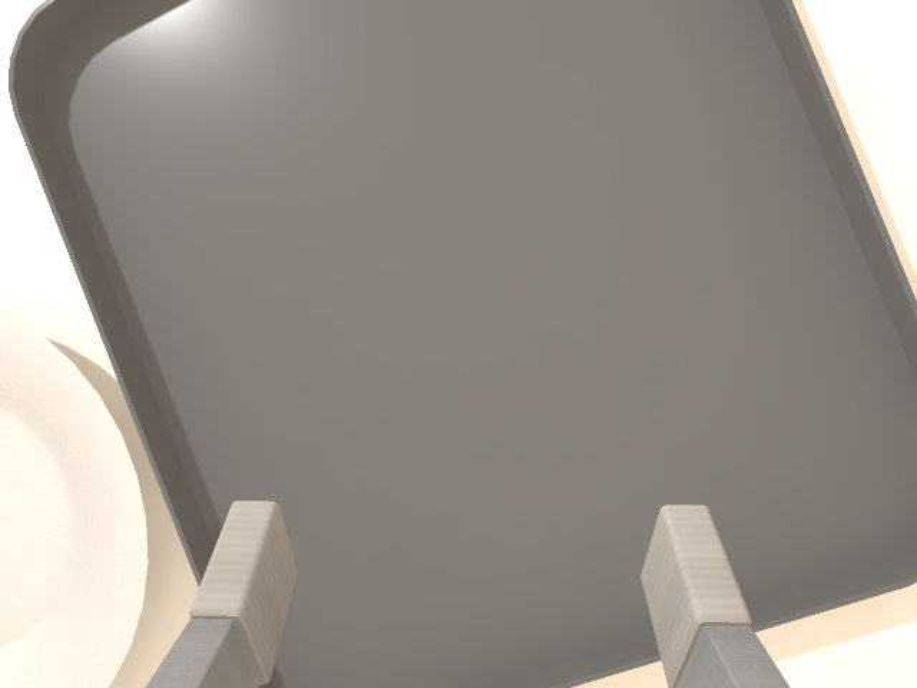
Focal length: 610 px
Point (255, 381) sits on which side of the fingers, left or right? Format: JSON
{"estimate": "left"}
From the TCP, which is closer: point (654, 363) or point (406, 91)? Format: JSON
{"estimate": "point (654, 363)"}
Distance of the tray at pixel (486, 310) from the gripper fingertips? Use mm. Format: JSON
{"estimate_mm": 116}
